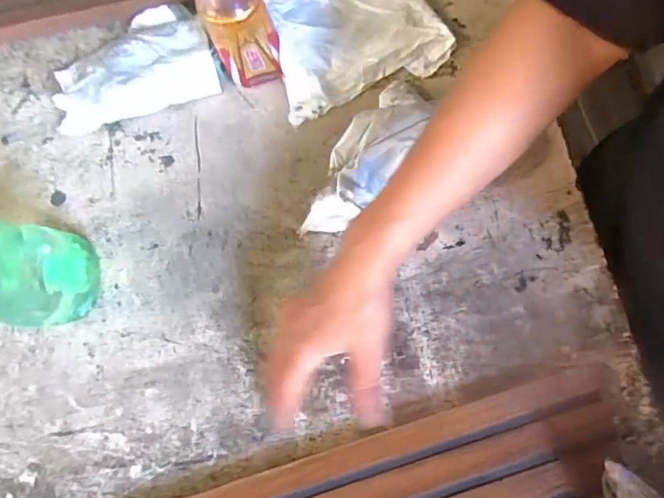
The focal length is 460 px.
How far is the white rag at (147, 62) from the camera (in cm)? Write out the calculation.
Opposite edges: (52, 99), (212, 52)
True size ≈ 17.1 cm
Apparent size = √((212 - 52)² + (99 - 52)²) = 167 px
Depth = focal length × true size / apparent size = 460 × 17.1 / 167 = 47.1 cm
